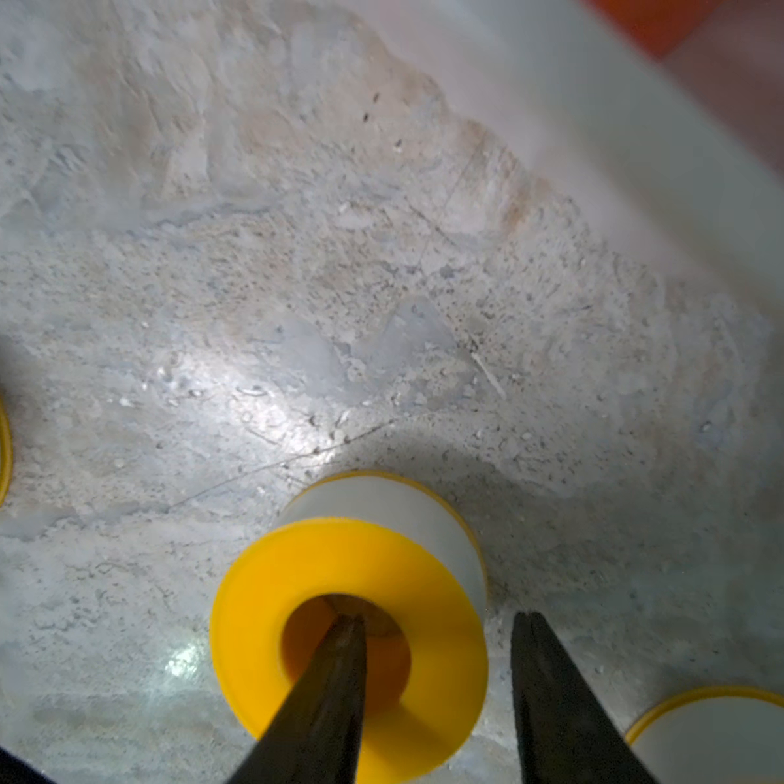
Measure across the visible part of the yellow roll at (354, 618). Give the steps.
Real size ≈ 5.3 cm
Opposite edges: (233, 564), (487, 678)
Size in the image = √((487 - 233)² + (678 - 564)²) = 278 px
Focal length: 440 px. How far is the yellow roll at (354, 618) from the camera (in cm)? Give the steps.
Depth = focal length × real size / size in the image = 440 × 5.3 / 278 = 8.4 cm
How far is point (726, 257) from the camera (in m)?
0.089
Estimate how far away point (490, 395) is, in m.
0.100
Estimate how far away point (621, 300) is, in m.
0.094
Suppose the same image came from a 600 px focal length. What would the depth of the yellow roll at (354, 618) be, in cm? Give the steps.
Depth = focal length × real size / size in the image = 600 × 5.3 / 278 = 11.4 cm
